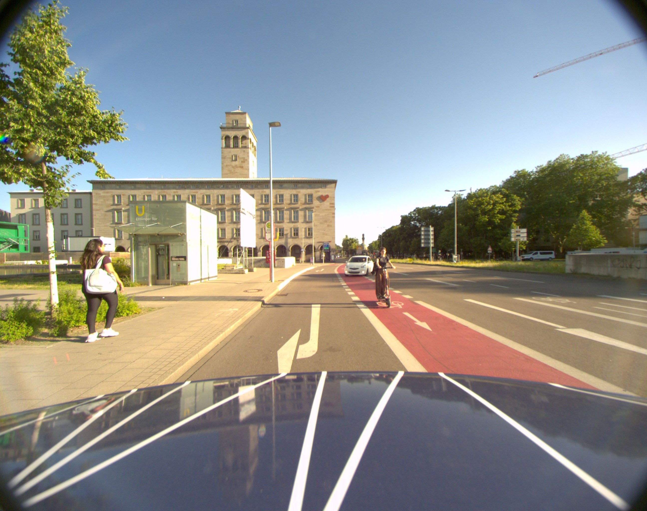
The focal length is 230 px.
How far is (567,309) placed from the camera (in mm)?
6283

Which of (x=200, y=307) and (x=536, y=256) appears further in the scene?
(x=536, y=256)

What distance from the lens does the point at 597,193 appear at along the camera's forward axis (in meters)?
53.3

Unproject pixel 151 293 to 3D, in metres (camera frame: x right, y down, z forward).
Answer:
(-7.35, 1.50, 9.65)

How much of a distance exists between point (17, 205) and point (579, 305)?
10110cm

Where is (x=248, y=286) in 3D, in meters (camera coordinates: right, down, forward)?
(-3.87, 1.47, 11.57)

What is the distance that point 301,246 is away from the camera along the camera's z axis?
184 ft

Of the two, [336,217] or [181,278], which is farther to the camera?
[336,217]

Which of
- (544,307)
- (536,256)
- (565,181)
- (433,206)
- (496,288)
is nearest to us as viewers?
(544,307)

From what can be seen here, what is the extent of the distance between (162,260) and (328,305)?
10.3 m

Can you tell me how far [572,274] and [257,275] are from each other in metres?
19.9

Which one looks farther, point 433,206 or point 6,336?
point 433,206

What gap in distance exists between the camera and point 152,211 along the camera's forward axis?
1124cm

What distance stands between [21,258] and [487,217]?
9244 cm

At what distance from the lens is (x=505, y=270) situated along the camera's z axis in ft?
53.5

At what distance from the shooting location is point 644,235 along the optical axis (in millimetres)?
42541

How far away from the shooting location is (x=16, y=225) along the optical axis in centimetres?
4679

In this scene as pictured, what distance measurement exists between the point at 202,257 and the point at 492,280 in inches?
635

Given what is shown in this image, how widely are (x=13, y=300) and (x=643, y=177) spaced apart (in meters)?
91.0

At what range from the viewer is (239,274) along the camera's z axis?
18.8 metres

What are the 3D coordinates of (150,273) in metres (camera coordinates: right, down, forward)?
(-8.79, 0.79, 11.45)

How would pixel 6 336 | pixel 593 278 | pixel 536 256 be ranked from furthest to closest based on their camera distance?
pixel 536 256 → pixel 593 278 → pixel 6 336

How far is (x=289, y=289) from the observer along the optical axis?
11540mm
